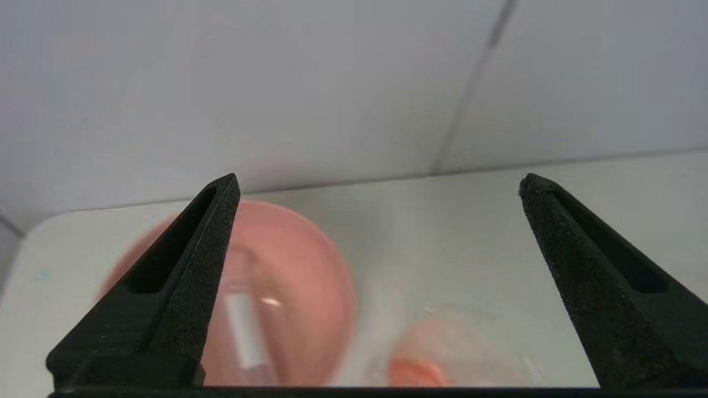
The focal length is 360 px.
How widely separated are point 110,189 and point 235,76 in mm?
159

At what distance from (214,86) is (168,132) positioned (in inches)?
2.21

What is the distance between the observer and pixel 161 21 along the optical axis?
0.680 ft

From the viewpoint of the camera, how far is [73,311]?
27.5cm

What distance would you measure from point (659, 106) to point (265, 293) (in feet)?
1.579

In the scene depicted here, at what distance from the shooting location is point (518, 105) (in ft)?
1.147

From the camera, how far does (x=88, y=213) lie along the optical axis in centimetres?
32.2

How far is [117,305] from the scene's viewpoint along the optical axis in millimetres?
69

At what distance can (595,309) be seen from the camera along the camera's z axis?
0.080 meters

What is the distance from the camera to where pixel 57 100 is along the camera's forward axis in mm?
229

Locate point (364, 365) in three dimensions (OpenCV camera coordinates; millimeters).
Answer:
(10, 128, 270)

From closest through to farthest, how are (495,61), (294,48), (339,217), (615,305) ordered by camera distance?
(615,305)
(294,48)
(495,61)
(339,217)

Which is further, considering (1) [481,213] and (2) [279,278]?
(1) [481,213]

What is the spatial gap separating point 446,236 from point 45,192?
35.3cm

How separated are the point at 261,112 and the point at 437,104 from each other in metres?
0.155

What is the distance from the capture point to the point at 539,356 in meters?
0.291

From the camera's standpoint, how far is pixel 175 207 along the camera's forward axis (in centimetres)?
33.6

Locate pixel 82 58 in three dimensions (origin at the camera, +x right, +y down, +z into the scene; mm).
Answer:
(-162, -83, 213)

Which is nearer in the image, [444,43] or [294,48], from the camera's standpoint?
[294,48]

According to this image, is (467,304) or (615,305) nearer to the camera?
(615,305)

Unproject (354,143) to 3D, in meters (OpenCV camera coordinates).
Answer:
(0.004, -0.049, 0.338)

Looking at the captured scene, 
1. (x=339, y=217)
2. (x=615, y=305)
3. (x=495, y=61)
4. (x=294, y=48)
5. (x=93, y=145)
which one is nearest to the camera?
(x=615, y=305)

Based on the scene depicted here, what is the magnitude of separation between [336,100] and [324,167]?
0.083 metres
